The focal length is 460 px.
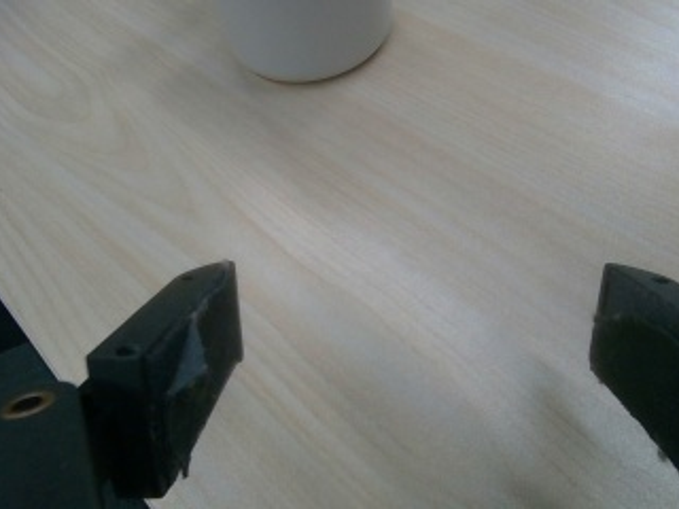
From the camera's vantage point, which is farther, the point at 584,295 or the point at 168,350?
the point at 584,295

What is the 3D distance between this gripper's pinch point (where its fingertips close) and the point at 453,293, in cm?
2.8

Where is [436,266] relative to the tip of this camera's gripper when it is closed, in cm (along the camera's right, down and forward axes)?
(1.2, -0.3, 2.7)

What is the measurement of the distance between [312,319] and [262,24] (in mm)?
105

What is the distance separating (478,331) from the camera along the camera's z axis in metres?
0.13

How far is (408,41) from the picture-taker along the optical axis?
19.2cm

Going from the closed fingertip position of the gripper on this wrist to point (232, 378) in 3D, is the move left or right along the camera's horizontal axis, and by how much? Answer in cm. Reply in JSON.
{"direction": "left", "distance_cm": 4.7}

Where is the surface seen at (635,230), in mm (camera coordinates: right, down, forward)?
(90, -7, 133)

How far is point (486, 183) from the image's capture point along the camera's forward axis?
0.15m

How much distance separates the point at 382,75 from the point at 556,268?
103 mm

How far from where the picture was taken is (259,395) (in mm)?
128

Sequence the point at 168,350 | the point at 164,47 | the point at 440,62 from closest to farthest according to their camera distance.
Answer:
the point at 168,350, the point at 440,62, the point at 164,47

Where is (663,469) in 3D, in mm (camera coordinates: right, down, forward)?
(76, 51, 102)

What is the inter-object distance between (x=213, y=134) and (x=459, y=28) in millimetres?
111

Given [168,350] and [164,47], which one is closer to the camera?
[168,350]

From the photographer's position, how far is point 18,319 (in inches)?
6.08

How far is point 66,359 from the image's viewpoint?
0.475 feet

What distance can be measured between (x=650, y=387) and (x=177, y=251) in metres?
0.14

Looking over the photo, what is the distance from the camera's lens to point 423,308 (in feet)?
0.43

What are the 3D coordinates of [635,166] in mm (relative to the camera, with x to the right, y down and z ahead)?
(97, -29, 144)

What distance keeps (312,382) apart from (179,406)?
0.199 ft

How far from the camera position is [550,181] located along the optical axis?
0.481ft

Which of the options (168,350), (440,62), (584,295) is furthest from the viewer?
(440,62)

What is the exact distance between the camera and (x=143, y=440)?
0.07 m

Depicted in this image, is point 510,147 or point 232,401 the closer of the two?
point 232,401

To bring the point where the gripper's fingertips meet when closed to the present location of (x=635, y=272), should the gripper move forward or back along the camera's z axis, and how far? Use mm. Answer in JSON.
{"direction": "back", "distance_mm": 31}

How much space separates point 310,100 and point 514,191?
87 mm
